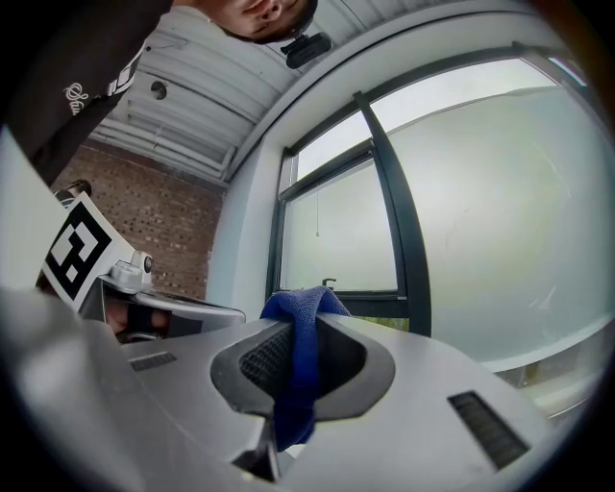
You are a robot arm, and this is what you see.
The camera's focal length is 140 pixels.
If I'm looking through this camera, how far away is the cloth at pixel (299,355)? 0.09 m
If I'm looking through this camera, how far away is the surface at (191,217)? 1.77 m
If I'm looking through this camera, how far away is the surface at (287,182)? 1.41 m
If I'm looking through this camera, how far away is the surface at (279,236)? 1.15 m
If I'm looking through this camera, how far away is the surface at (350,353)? 0.07 m
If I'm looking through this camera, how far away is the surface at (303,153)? 1.39 m
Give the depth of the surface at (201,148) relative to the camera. 1.69 m
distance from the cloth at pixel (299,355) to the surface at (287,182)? 1.51 m
